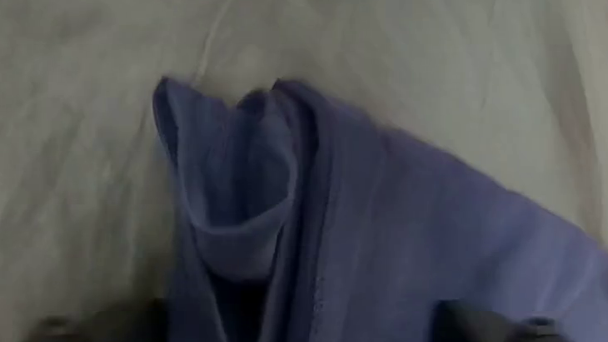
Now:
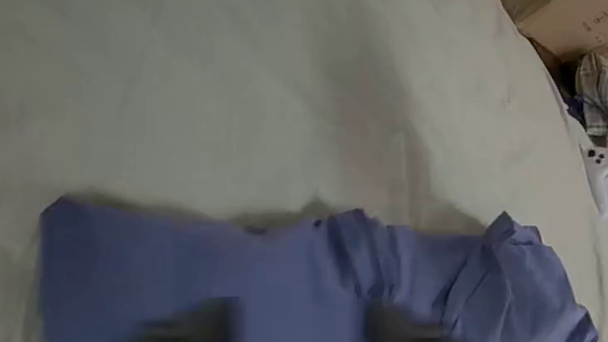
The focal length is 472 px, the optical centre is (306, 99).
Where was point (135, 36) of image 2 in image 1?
[471, 25]
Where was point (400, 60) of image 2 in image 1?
[591, 100]
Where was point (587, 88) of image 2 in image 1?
out of view
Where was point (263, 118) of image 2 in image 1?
[536, 129]
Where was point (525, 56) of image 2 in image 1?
out of view
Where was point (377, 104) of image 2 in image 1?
[583, 137]
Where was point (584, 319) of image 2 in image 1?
out of view
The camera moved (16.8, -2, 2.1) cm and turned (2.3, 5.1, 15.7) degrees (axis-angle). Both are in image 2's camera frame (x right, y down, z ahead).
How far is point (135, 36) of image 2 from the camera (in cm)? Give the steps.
In image 1: (471, 25)
Lens distortion: too large to triangulate
Depth by eye ≈ 27.4 cm
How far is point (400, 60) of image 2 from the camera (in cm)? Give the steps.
In image 1: (591, 100)
Lens distortion: too large to triangulate
Depth by eye ≈ 46.5 cm
